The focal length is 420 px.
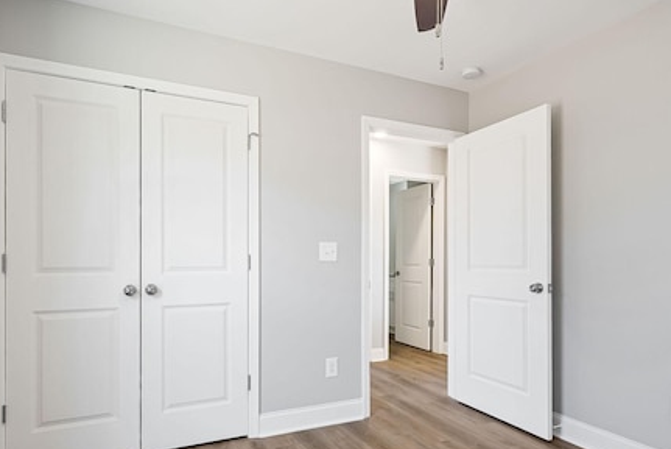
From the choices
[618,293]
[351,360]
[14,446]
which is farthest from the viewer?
[351,360]

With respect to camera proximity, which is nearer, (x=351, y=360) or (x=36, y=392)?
(x=36, y=392)

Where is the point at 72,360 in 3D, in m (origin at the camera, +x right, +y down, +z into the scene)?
(-1.36, 0.71, 2.10)

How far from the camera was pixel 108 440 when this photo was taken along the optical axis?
213cm

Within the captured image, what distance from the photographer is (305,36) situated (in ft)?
8.52

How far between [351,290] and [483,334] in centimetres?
100

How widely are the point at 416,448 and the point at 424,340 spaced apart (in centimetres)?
271

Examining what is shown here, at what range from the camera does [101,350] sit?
2161mm

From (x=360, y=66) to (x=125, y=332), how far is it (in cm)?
223

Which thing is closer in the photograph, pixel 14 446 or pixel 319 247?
pixel 14 446

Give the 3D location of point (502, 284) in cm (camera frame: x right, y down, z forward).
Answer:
(111, 41, 284)

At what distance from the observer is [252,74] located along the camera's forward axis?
2.66 m

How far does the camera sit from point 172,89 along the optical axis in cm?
243

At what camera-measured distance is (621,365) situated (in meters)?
2.32

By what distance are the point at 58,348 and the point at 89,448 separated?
0.55 m

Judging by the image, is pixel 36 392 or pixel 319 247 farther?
pixel 319 247

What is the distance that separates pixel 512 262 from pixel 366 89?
152 cm

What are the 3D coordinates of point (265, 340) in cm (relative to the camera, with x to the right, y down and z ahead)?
(-43, 72, 254)

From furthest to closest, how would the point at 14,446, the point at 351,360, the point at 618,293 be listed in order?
the point at 351,360
the point at 618,293
the point at 14,446

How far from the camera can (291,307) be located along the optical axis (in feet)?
8.67

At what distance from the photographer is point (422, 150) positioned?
485cm

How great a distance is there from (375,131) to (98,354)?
2.24 meters

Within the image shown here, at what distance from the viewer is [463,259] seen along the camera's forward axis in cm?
317
